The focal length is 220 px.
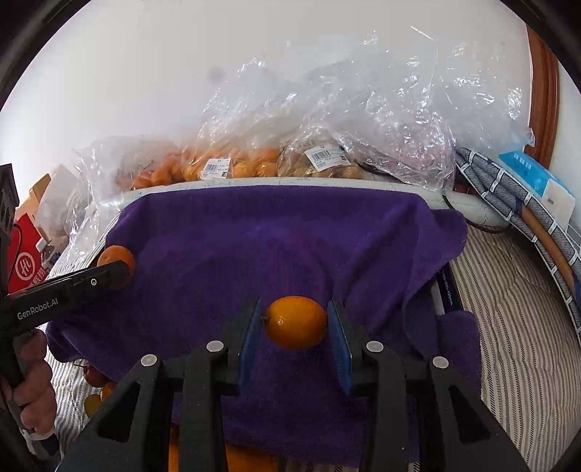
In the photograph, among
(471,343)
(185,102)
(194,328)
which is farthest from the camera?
(185,102)

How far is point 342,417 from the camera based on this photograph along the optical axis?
95 millimetres

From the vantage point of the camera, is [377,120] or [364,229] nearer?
[364,229]

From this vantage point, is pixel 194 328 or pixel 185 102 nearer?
pixel 194 328

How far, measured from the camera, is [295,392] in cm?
10.9

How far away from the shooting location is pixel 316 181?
0.736 feet

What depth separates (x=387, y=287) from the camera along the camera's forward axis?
0.151 m

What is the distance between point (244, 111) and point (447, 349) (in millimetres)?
378

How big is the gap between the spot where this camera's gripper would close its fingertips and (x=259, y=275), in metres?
0.056

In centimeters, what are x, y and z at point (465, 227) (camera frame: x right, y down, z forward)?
(16.0, -1.9, 16.5)

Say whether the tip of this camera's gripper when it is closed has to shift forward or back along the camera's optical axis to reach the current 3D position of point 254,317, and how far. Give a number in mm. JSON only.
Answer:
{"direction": "back", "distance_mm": 32}

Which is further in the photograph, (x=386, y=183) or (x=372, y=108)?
(x=372, y=108)

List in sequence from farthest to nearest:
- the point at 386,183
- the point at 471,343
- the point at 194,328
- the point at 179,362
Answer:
1. the point at 386,183
2. the point at 194,328
3. the point at 471,343
4. the point at 179,362

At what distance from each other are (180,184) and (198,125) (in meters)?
0.157

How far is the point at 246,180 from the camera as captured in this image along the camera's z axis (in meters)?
0.240

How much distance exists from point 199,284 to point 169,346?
0.059 metres

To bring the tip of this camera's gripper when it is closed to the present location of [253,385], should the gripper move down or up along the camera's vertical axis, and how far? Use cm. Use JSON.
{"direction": "down", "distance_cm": 4.7}

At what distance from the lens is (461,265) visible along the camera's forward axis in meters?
0.170

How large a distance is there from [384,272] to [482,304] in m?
0.099

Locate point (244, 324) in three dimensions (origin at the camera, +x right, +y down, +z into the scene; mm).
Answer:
(-21, 33, 89)

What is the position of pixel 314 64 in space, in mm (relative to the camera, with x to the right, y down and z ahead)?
(28, -269, 249)

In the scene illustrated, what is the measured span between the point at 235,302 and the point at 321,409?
97mm

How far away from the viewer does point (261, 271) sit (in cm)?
17.7

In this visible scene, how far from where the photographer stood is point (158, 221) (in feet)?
0.776

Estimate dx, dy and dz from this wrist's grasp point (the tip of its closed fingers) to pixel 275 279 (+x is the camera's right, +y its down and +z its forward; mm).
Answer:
(-16, -11, 41)

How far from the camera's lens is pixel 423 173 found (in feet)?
0.639

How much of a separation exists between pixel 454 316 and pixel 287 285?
119 millimetres
